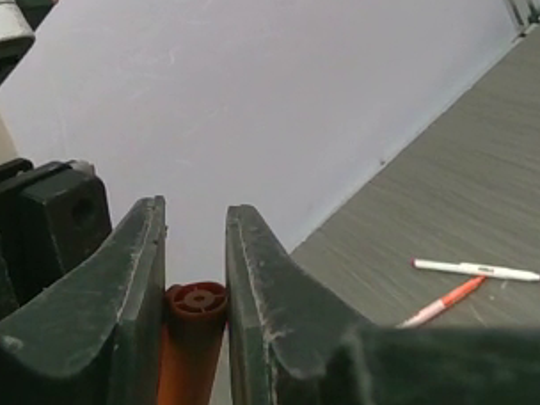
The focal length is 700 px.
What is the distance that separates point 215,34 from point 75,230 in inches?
24.58

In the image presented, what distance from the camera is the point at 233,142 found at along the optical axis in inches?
32.61

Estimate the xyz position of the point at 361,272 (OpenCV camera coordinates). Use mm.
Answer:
(90, 69, 723)

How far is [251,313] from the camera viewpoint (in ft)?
0.29

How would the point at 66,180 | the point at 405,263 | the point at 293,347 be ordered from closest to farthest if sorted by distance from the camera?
the point at 293,347, the point at 66,180, the point at 405,263

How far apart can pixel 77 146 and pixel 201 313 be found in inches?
25.23

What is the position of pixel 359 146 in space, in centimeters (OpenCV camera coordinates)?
(11.5, -7.4, 92.1)

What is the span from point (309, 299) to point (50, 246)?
10.0cm

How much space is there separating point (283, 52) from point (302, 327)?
76.2 centimetres

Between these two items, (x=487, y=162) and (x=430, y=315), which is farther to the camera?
(x=487, y=162)

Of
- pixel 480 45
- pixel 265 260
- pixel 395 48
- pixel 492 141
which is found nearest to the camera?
pixel 265 260

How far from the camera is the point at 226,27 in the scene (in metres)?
0.78

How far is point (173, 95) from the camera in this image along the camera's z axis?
770 mm

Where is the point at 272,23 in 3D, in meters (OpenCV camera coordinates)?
(0.003, -0.208, 0.802)

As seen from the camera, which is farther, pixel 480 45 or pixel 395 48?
pixel 480 45

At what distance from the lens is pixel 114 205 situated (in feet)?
2.56

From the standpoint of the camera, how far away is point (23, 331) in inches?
3.11

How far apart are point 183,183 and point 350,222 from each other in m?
0.20

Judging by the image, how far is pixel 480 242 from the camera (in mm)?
672

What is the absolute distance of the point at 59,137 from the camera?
0.72 metres

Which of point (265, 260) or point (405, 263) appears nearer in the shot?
point (265, 260)

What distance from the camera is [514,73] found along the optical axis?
823 millimetres

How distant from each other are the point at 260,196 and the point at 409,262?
0.771 feet
